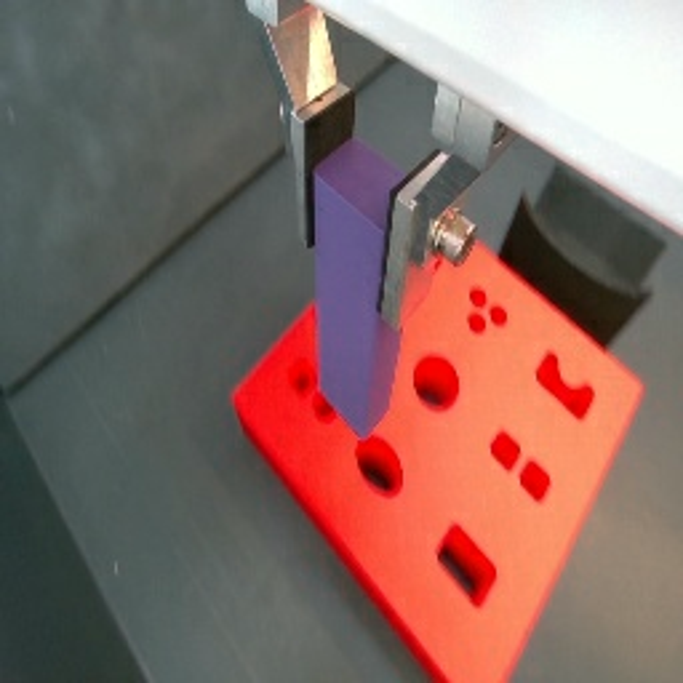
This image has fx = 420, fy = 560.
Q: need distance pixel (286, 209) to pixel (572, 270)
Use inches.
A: Approx. 11.2 inches.
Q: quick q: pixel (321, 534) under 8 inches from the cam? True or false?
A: False.
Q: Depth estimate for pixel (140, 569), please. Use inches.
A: Approx. 12.5 inches.
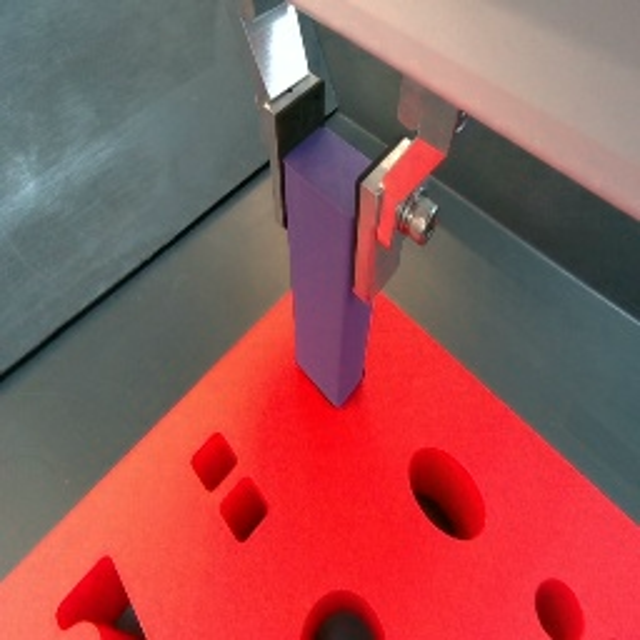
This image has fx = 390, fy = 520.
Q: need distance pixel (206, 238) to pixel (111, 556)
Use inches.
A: Approx. 8.1 inches.
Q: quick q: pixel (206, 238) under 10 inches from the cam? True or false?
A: False.
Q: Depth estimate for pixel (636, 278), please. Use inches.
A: Approx. 10.3 inches.
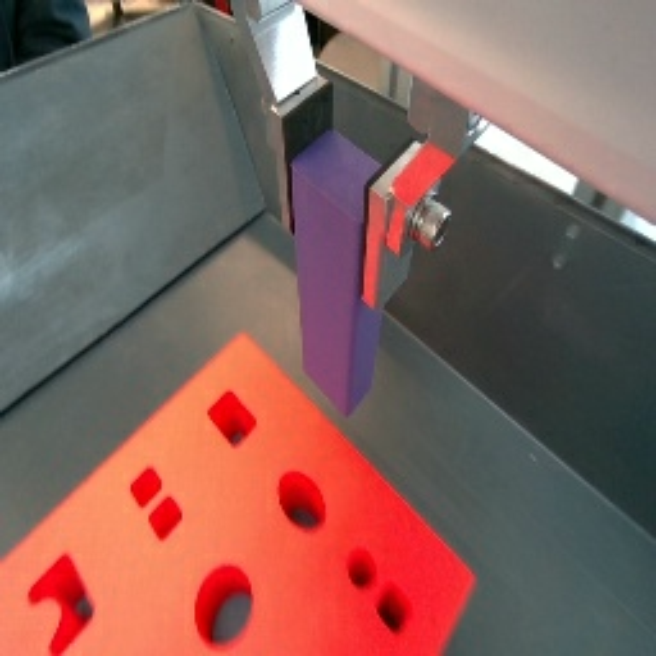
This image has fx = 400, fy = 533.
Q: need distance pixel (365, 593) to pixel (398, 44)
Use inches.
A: Approx. 9.4 inches.
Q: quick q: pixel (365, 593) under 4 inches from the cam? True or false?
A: False.
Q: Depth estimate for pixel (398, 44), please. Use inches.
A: Approx. 3.0 inches.
